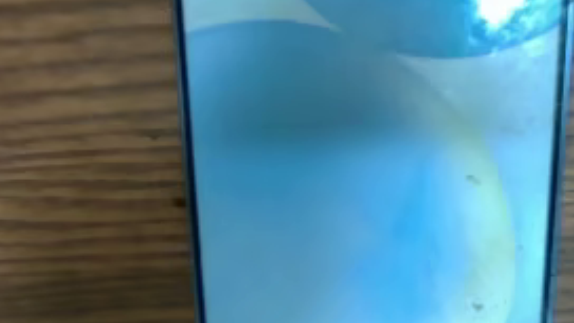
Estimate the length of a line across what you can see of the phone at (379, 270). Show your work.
True size ≈ 7.6 cm
Endpoints: (195, 270), (553, 270)
Size in pixels = 553 - 195 = 358 px
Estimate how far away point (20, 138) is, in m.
0.148
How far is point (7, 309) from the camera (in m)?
0.159
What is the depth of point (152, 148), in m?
0.147
